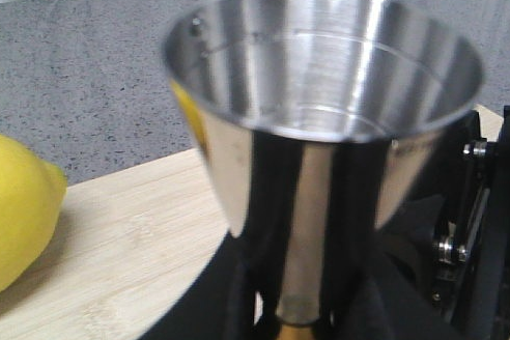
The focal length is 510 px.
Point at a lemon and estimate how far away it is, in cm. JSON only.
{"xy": [17, 190], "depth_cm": 19.0}
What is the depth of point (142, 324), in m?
0.204
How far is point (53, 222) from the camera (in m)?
0.210
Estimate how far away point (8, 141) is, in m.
0.204
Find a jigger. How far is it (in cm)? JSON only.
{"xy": [318, 92], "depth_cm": 10.1}
